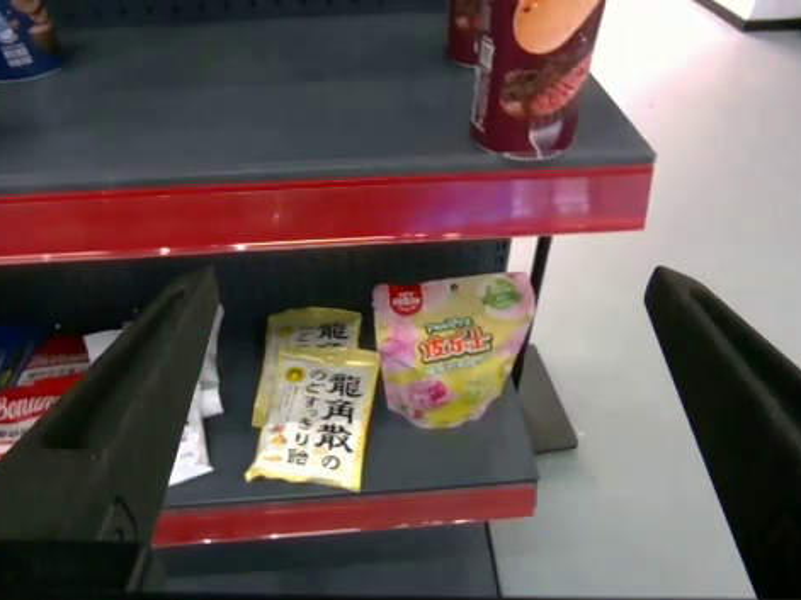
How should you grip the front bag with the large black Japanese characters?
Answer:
Gently by its edges, without crushing it.
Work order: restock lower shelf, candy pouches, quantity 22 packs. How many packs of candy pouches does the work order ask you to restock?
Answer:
22 packs.
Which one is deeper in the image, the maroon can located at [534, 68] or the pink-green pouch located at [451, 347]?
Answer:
The pink-green pouch.
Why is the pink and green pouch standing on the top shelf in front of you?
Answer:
It isn't; it's on the lower shelf.
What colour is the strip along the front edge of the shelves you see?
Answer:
Red.
